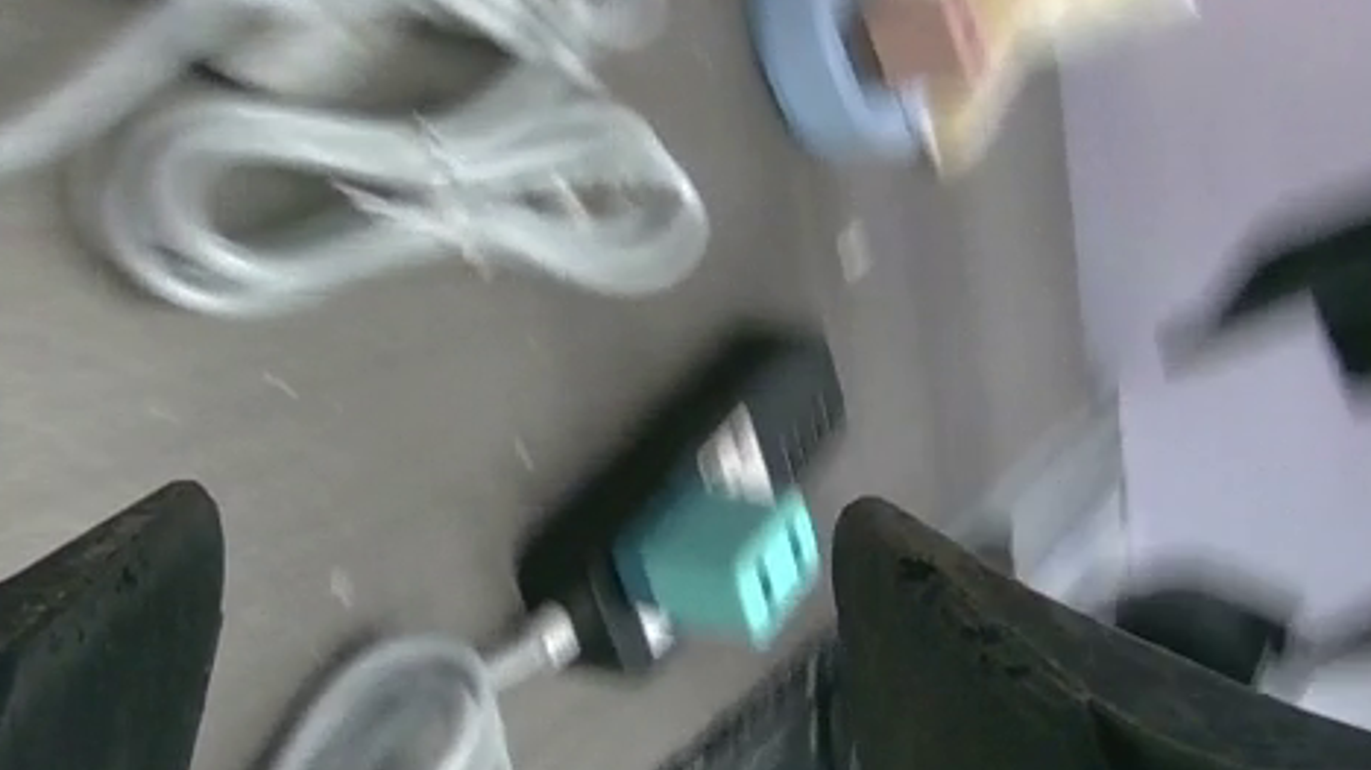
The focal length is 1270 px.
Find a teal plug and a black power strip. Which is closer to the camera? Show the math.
Teal plug: pixel (719, 560), depth ≈ 35.5 cm
Black power strip: pixel (736, 437), depth ≈ 43.0 cm
Comparison: 35.5 < 43.0
Closer to the camera: teal plug
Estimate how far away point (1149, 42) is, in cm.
74.9
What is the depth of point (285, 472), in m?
0.33
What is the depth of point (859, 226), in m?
0.56
